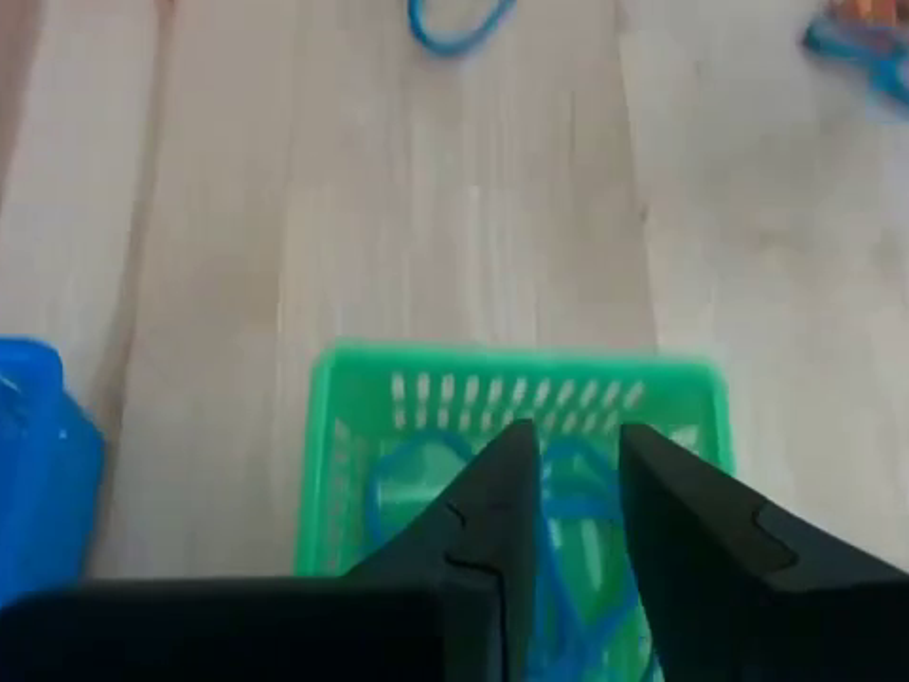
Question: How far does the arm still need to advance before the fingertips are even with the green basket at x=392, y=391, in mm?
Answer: approx. 65 millimetres

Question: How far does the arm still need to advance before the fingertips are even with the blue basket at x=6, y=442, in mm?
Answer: approx. 69 millimetres

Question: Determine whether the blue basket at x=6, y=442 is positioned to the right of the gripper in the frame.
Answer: no

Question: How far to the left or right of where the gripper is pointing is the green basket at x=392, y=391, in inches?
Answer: left by 1.9 inches

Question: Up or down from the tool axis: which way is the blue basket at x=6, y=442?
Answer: down

